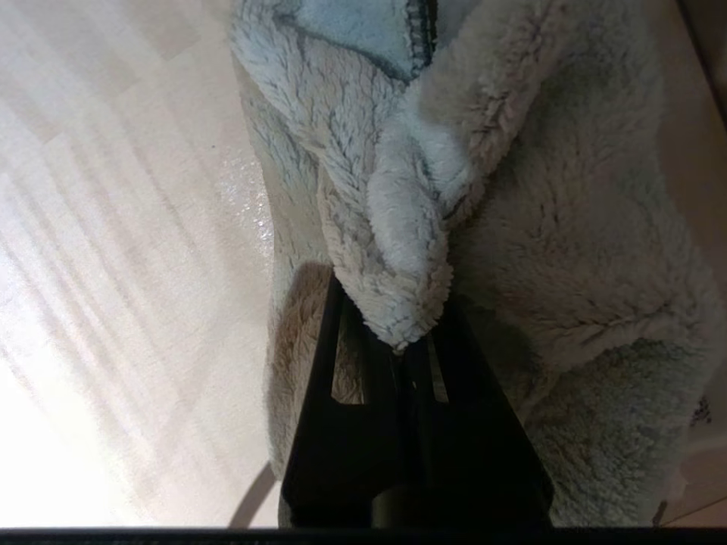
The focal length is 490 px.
Q1. If I'm looking through this camera, how far away is point 229,192? Give it in centimeters. Roughly is fine.
A1. It's about 15 centimetres away.

Q2. Report the depth value at point 301,48. Give it in centimeters. Roughly is fine.
A2. Somewhere near 12 centimetres.

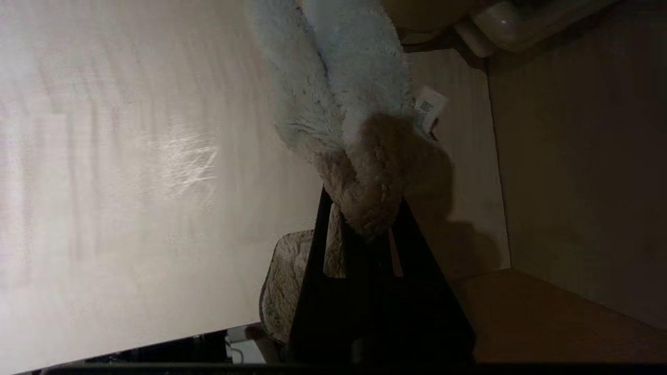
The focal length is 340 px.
Q3. If I'm looking through this camera, how far away is the tabletop at 130,157? Give it in centimeters. Roughly is fine.
A3. It's about 29 centimetres away.

Q4. Report the depth value at point 519,109. Give it in centimeters. Roughly is fine.
A4. Somewhere near 28 centimetres.

